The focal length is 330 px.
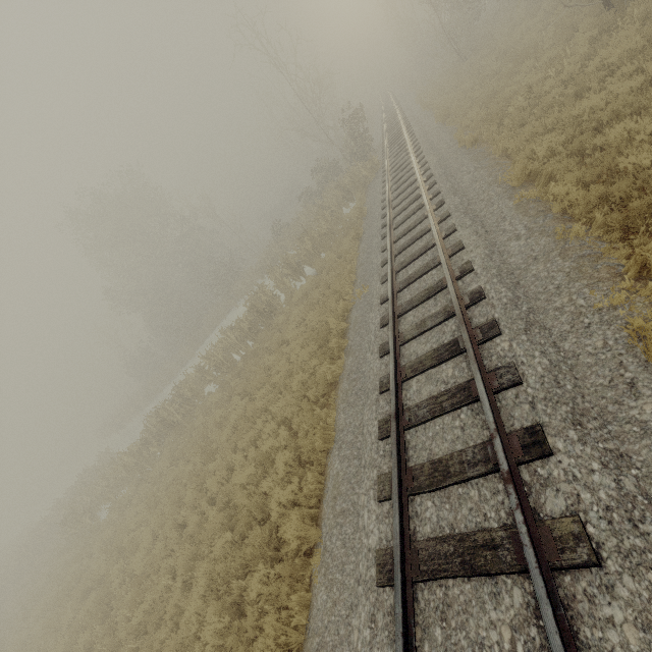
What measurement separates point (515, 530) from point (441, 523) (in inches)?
36.1

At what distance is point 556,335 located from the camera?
4664mm

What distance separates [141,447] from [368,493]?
18.1 meters

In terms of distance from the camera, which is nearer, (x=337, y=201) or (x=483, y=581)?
(x=483, y=581)

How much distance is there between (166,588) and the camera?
862 cm

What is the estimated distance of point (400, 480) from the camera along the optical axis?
15.6 feet

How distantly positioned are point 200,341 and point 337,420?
31.3 metres

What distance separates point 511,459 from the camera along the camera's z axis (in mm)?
3836

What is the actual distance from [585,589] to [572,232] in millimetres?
5432

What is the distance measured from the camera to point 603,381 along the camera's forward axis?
3.85 meters

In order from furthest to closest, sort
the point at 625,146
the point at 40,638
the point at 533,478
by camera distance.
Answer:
the point at 40,638, the point at 625,146, the point at 533,478

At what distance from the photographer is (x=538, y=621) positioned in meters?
2.90

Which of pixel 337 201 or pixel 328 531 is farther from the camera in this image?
pixel 337 201

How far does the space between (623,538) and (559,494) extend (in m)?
0.56

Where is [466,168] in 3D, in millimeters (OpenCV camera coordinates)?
(4700, -5281, 10938)

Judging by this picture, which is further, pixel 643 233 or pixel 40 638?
pixel 40 638

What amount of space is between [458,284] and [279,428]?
21.0ft

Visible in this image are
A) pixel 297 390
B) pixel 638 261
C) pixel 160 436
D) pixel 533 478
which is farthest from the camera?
pixel 160 436

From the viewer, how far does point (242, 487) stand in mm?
8922

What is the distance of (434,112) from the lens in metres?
20.4
